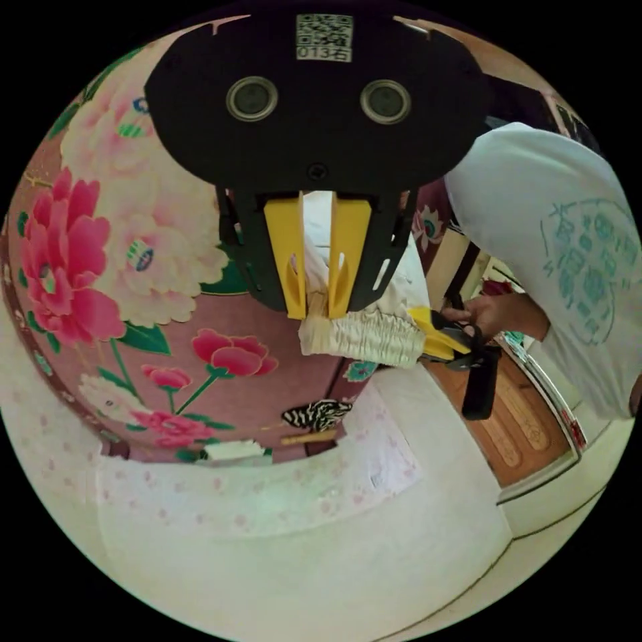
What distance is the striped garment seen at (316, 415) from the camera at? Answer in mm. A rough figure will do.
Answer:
942
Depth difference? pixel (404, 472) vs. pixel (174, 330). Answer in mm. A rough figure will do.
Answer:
732
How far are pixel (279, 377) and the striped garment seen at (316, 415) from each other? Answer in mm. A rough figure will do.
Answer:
420
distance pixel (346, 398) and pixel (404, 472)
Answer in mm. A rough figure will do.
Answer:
1095
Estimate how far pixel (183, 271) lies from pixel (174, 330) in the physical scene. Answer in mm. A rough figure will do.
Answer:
190
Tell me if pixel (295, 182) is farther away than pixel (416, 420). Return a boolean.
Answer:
false
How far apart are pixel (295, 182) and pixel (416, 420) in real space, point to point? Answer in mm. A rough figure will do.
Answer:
2228
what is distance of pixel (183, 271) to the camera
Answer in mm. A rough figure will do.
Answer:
369
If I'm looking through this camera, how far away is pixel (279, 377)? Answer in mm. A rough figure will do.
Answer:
693
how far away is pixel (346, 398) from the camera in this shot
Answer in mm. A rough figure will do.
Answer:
964
